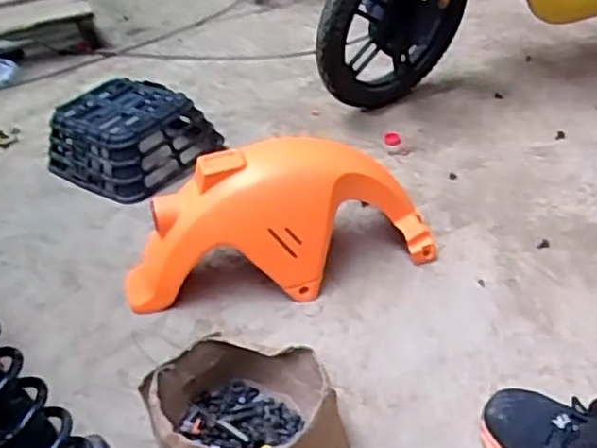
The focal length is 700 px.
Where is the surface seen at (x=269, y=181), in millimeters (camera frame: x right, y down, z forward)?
(-40, -59, 995)

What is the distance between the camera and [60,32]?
7.276 ft

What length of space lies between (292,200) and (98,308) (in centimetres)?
34.3

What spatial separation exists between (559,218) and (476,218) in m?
0.132

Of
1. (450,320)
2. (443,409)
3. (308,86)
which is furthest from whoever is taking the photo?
(308,86)

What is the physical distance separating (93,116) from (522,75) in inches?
37.88

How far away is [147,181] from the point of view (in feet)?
4.392

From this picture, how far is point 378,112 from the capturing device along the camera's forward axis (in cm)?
152.5

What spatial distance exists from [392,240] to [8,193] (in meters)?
0.772

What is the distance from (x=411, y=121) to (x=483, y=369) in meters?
0.695

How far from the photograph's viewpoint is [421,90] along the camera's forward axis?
1.560 metres

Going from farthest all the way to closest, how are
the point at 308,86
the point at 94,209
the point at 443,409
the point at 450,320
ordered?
the point at 308,86
the point at 94,209
the point at 450,320
the point at 443,409

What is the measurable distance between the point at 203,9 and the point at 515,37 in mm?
1198

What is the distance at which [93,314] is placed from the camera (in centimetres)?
106.5

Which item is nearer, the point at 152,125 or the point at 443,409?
the point at 443,409

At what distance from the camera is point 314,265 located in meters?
1.016

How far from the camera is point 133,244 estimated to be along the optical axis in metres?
1.198

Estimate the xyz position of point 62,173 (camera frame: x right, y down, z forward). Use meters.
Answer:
(-0.473, -0.102, 1.439)

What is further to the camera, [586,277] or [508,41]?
[508,41]

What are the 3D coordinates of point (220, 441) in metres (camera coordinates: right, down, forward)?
(-0.089, 0.250, 0.813)

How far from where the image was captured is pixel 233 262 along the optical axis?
3.767 feet

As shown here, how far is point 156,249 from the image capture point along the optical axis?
1027mm

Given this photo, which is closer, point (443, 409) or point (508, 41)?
point (443, 409)
